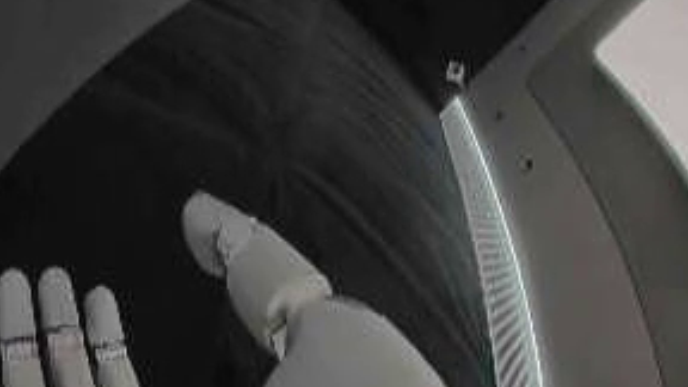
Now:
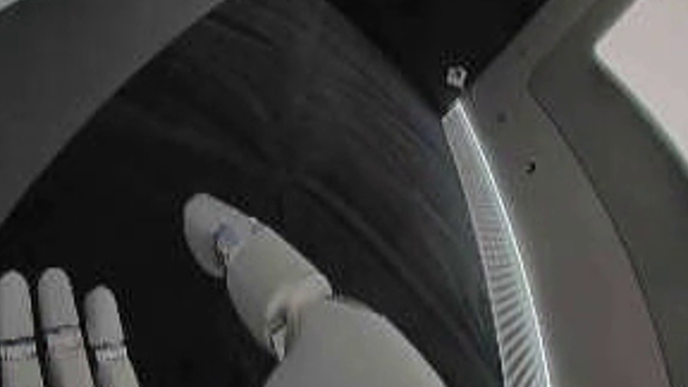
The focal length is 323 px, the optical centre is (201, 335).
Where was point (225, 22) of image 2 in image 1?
[219, 5]
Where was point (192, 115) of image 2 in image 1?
[186, 100]
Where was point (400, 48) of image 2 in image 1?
[399, 43]
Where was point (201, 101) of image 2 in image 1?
[196, 86]
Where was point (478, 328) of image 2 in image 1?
[473, 327]
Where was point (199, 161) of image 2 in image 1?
[192, 146]
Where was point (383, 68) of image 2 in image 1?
[382, 61]
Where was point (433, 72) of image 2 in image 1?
[432, 67]
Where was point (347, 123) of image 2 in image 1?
[344, 114]
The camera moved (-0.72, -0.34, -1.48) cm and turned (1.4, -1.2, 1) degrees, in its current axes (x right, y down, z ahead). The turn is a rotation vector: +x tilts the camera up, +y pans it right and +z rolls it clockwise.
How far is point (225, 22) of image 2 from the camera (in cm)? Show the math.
Same point in image 1: (219, 5)
Lens distortion: too large to triangulate
Depth ≈ 105.4 cm
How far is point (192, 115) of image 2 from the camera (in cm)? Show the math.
Same point in image 1: (186, 100)
Lens distortion: too large to triangulate
Depth ≈ 78.2 cm
